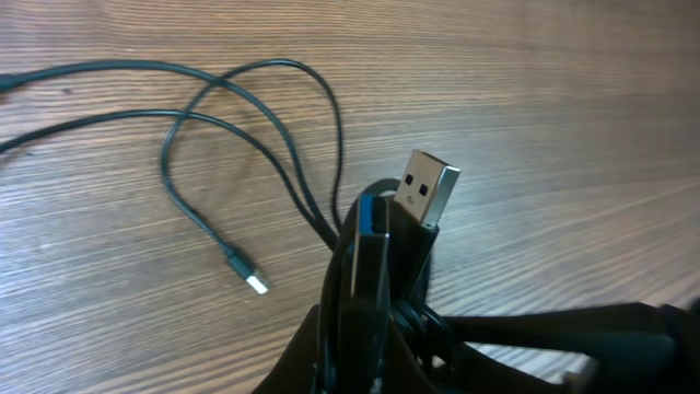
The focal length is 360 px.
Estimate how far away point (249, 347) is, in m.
0.21
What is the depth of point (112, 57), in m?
0.19
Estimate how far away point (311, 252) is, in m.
0.23
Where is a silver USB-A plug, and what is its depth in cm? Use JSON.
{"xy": [429, 181], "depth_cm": 12.8}
